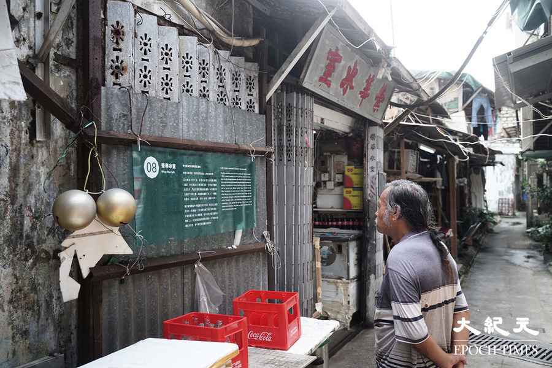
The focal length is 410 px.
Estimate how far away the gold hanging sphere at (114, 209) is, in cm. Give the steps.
Edges: (96, 207), (137, 207)
Actual size ≈ 24.2 cm
Size in pixels = 137 - 96 = 41 px
Distance = focal length * actual size / size in pixels = 410 * 24.2 / 41 = 242.0 cm
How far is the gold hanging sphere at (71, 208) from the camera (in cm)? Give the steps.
Edges: (52, 209), (96, 209)
Actual size ≈ 23.9 cm
Size in pixels = 96 - 52 = 44 px
Distance = focal length * actual size / size in pixels = 410 * 23.9 / 44 = 222.7 cm
